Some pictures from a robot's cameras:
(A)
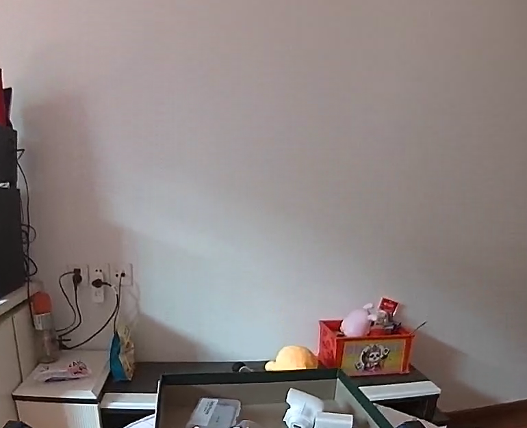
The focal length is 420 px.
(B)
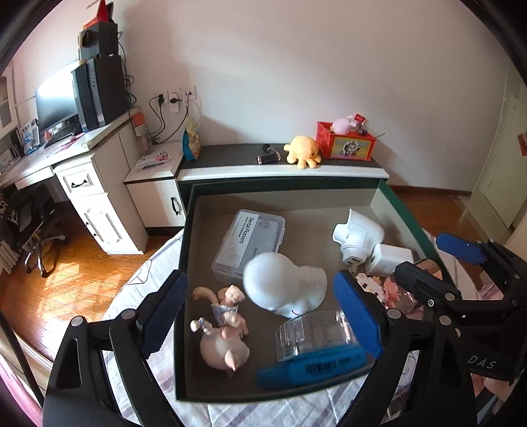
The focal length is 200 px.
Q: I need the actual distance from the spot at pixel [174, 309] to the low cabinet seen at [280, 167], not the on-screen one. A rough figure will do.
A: Roughly 3 ft.
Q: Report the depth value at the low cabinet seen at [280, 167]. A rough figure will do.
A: Roughly 3 ft.
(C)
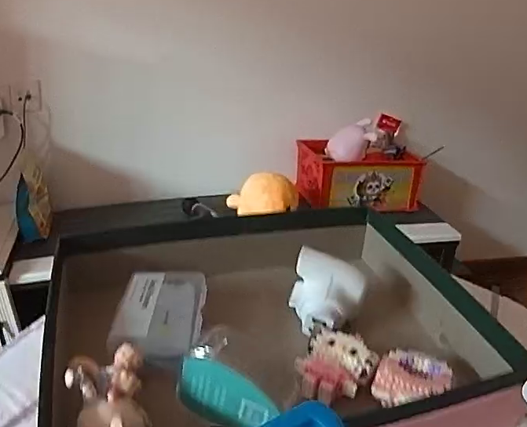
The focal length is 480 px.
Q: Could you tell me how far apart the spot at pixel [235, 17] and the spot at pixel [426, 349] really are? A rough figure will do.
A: Roughly 4 ft.
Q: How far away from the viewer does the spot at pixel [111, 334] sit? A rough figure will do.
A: Roughly 1 ft.
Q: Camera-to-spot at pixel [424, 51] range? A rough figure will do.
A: Roughly 5 ft.
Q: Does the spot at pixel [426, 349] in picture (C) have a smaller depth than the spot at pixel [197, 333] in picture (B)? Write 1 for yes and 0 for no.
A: 0
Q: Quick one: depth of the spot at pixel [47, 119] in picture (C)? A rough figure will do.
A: Roughly 4 ft.
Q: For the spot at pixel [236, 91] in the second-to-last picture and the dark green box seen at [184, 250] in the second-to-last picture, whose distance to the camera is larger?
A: The spot at pixel [236, 91] in the second-to-last picture.
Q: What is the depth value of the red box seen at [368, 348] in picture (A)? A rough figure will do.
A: Roughly 5 ft.
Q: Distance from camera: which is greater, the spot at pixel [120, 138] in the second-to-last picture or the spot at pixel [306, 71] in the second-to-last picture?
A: The spot at pixel [306, 71] in the second-to-last picture.
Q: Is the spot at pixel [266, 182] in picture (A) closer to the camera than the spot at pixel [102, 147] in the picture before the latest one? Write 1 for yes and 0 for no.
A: 0
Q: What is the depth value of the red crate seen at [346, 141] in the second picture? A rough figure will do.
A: Roughly 3 ft.
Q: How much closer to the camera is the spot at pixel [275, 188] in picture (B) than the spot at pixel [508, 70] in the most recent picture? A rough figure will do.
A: 4 ft.
